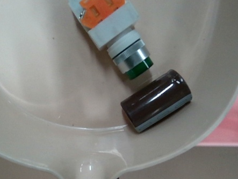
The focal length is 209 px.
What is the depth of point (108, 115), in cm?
19.9
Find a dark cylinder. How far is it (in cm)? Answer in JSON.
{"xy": [156, 100], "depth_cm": 17.0}
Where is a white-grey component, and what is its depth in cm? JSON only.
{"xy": [109, 25], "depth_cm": 16.6}
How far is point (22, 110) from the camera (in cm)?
18.9
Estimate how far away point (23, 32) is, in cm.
18.5
